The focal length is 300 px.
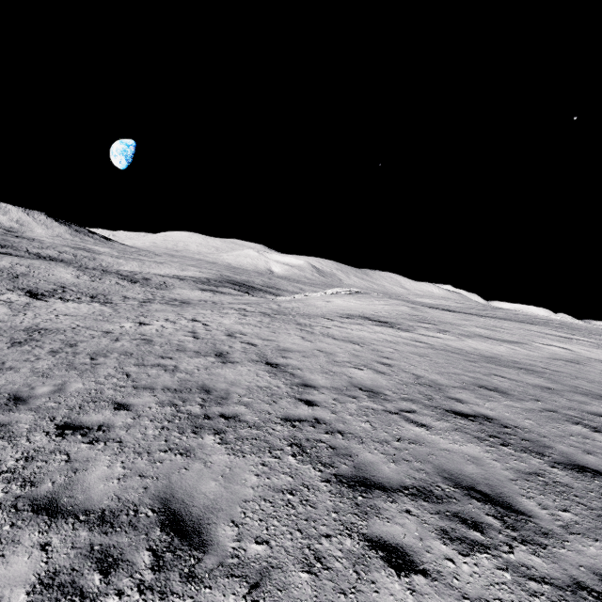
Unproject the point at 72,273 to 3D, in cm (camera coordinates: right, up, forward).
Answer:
(-3685, 448, 4862)

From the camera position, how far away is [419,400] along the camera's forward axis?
25.8ft

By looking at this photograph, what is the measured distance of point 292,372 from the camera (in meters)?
9.53

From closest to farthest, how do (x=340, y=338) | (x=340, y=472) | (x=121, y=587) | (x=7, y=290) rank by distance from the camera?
1. (x=121, y=587)
2. (x=340, y=472)
3. (x=340, y=338)
4. (x=7, y=290)

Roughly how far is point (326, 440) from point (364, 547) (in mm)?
2250

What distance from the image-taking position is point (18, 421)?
5.67 metres

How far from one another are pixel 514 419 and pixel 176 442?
7.57 metres

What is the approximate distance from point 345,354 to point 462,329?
12.8 metres

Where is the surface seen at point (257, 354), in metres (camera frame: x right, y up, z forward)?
(-1.69, -2.06, 11.65)

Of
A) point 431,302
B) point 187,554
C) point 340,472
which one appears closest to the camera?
point 187,554

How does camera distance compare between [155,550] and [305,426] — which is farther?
[305,426]

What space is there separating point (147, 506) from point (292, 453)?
222cm

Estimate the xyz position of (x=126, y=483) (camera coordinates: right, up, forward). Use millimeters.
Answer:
(-2393, -2497, 4129)

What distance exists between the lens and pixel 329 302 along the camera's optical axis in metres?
30.9

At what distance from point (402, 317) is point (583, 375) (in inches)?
480

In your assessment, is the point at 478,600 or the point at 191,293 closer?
the point at 478,600

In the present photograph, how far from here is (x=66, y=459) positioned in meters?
4.58

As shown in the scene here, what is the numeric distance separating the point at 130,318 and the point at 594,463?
22.3 meters

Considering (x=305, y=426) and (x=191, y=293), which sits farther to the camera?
(x=191, y=293)

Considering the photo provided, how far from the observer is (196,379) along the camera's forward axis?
8.47m

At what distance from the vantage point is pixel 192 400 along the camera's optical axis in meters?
7.03

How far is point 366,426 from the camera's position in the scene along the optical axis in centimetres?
625

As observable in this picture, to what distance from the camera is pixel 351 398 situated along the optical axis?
773 cm
